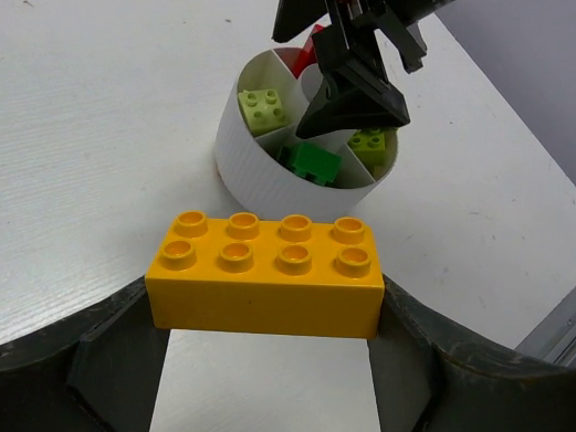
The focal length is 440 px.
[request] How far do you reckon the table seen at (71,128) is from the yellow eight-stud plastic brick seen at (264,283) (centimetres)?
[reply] It's about 32.9 centimetres.
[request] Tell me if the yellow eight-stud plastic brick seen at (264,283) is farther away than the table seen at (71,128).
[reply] no
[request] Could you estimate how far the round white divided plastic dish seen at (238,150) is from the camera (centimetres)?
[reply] Its depth is about 33.9 centimetres.
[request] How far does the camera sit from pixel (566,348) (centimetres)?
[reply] Roughly 48.5 centimetres from the viewpoint.
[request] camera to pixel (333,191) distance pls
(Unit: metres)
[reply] Depth: 0.329 metres.
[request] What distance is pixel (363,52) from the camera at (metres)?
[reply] Looks like 0.219 metres.
